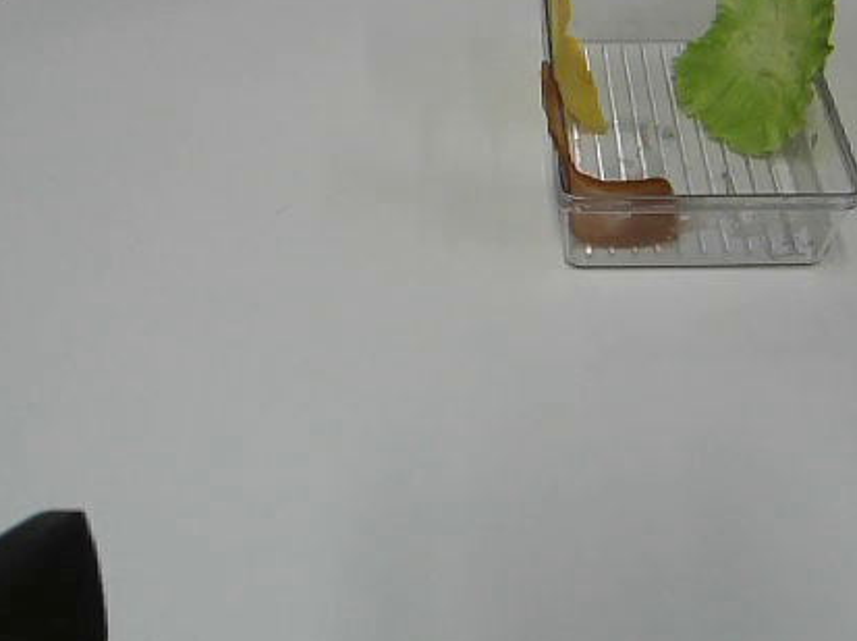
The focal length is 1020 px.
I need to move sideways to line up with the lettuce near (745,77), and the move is 5.0in right.
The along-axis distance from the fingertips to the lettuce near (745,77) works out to 16.4in.
